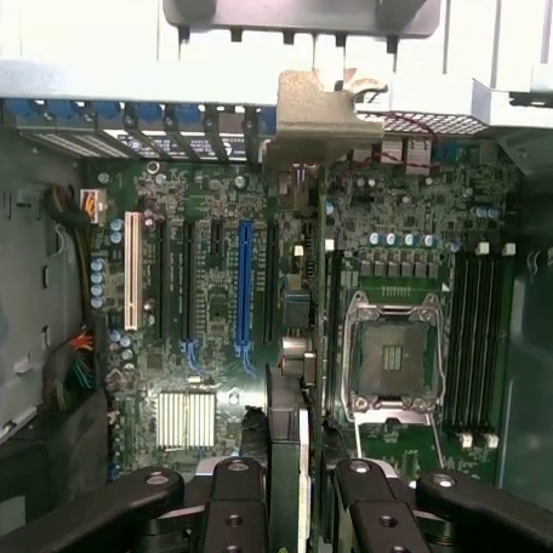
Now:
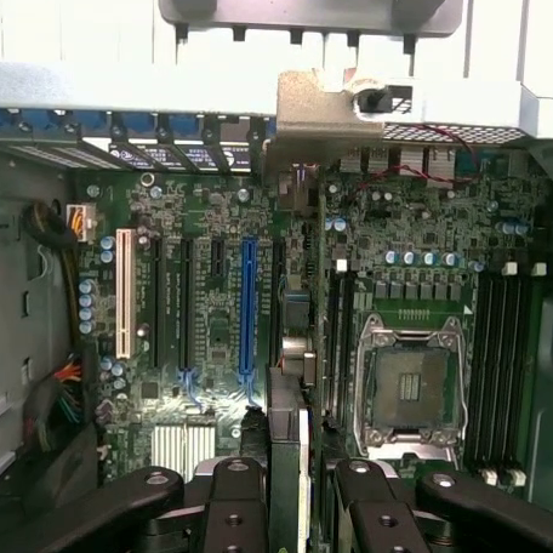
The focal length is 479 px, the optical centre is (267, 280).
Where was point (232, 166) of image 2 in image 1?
[230, 156]
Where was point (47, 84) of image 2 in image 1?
[73, 79]
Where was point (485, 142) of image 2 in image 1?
[457, 133]
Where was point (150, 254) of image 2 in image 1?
[156, 235]
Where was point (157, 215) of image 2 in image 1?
[161, 200]
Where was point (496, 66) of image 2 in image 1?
[472, 64]
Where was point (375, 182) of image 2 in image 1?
[360, 169]
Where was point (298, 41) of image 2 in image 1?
[291, 42]
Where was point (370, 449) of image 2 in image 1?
[356, 414]
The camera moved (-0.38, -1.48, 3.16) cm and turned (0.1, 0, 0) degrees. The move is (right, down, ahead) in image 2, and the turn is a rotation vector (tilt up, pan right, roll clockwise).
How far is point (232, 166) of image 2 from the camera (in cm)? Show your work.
Same point in image 1: (230, 156)
Lens distortion: small
Corrected for the turn = (230, 156) rotated by (-0.1, 0, 0) degrees = (230, 157)
Parallax in y = 157 - 166 = -9 px, too small to triangulate
Estimated depth ~ 28.6 cm
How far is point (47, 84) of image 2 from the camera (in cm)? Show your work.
Same point in image 1: (73, 79)
Lens distortion: small
Corrected for the turn = (73, 79) rotated by (-0.1, 0, 0) degrees = (73, 80)
Parallax in x = 73 - 47 = 26 px
Pixels from centre = 73 - 267 = -194 px
Depth = (focal length * move right - pixels from centre * move ahead) / parallax = (479 * (-0.38) - (-194) * 3.16) / 26 = (-182.02 - (-613.04)) / 26 = 431.02 / 26 = 16.6 cm
